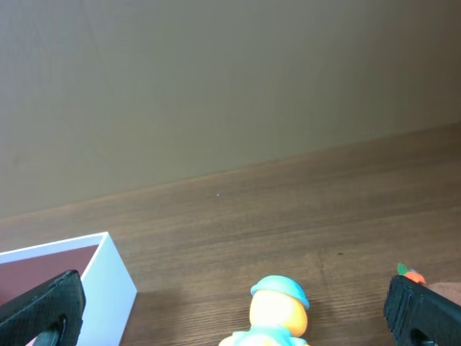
Before grasping the blue hat seen at x=279, y=284, does the gripper need to go left? Reply YES or NO.
NO.
What forward distance along the tool axis separates the fingertips from the blue hat seen at x=279, y=284?
About 14.3 cm, forward only.
